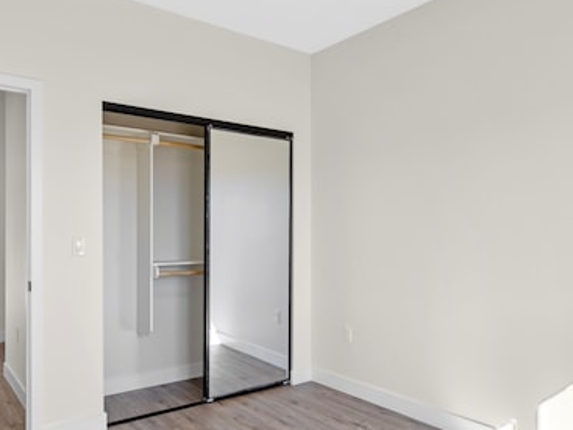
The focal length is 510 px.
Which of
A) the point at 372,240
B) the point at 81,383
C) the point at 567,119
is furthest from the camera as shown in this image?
the point at 372,240

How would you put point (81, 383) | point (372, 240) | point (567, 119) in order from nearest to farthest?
point (567, 119) → point (81, 383) → point (372, 240)

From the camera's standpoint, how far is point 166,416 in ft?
11.1

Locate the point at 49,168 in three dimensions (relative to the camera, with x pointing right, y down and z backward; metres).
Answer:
(-1.39, -0.27, -3.00)

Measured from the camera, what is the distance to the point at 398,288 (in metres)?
3.46

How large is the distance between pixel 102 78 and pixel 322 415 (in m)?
2.62

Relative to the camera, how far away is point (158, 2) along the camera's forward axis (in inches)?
133

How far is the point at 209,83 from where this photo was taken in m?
3.69

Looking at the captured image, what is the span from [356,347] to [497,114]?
1.93 meters

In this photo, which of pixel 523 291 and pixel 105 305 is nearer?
pixel 523 291

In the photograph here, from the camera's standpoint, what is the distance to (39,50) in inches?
118

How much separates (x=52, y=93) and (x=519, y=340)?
3028 millimetres

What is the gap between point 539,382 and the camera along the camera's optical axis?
8.77ft

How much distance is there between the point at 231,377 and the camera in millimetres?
3882

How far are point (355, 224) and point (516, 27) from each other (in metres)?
1.68

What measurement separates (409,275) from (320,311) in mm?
998

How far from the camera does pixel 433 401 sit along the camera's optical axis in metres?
3.21

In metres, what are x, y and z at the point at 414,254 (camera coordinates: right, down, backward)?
(0.86, 0.26, -3.35)

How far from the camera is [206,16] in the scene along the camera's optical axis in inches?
141

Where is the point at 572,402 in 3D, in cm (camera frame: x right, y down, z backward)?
(146, 96, -253)

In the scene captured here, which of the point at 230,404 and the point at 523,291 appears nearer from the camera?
the point at 523,291

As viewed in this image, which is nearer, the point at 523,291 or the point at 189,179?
the point at 523,291

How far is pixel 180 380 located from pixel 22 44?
269 centimetres
